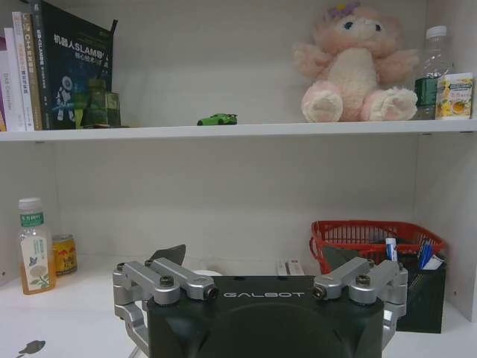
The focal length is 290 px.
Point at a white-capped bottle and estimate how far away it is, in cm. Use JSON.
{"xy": [33, 246], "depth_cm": 61.6}
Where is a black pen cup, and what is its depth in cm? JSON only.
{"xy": [420, 286], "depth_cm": 47.1}
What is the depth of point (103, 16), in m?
0.749
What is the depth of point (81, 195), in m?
0.831
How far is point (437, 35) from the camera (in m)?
0.546
